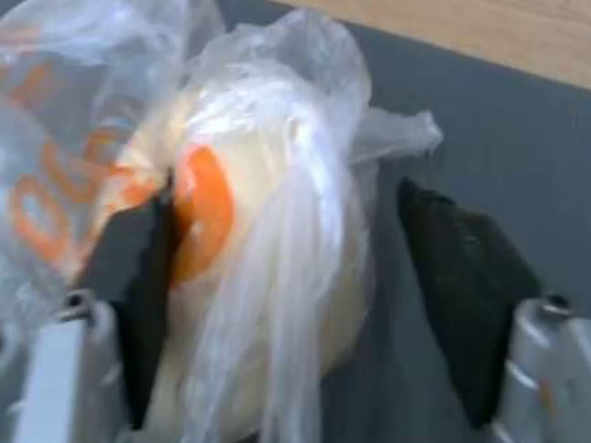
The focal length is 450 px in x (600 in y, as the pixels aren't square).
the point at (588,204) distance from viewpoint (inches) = 6.0
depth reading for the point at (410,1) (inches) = 7.6
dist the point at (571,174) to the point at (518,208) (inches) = 0.9
